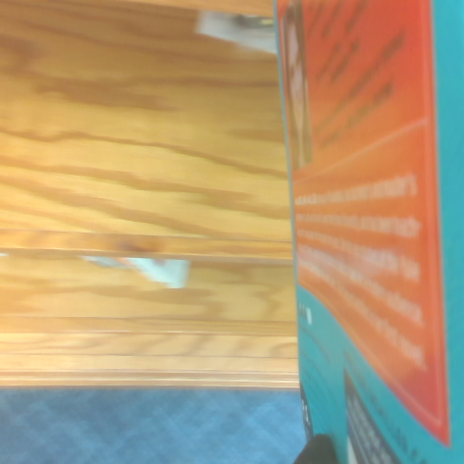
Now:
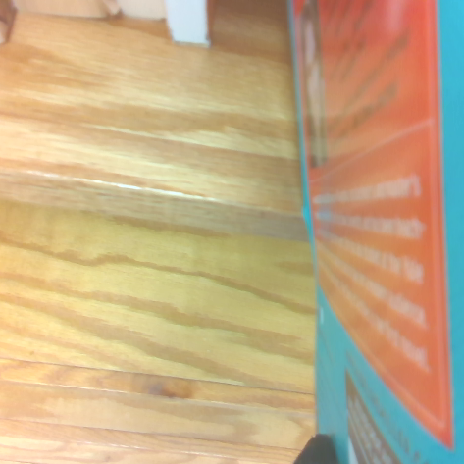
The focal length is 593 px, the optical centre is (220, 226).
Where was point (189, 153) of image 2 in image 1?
out of view
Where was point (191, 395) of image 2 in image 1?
[159, 249]
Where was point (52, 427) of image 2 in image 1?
[37, 320]
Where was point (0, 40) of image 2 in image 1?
out of view
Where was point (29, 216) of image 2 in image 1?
out of view
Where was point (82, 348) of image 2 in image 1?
[53, 215]
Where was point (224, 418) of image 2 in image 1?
[197, 299]
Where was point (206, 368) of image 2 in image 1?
[169, 225]
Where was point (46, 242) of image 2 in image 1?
[7, 123]
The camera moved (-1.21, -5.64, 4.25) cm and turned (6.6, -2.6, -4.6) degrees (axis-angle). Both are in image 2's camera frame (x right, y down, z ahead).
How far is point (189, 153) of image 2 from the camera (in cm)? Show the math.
Same point in image 1: out of view, so can't triangulate
Depth ≈ 17.7 cm
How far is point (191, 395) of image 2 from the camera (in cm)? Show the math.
Same point in image 1: (159, 249)
Lens distortion: small
With the camera's turn undone = (159, 249) rotated by (-6.6, 2.6, 4.6) degrees = (181, 314)
Shift in y = 314 - 395 = -81 px
Pixels from centre = 314 - 226 = 88 px
Depth = (focal length · move down - pixels from centre · move ahead) / shift = (593 · (-5.64) - 88 · 4.25) / (-81) = (-3344.52 - 374) / (-81) = -3718.52 / (-81) = 45.9 cm
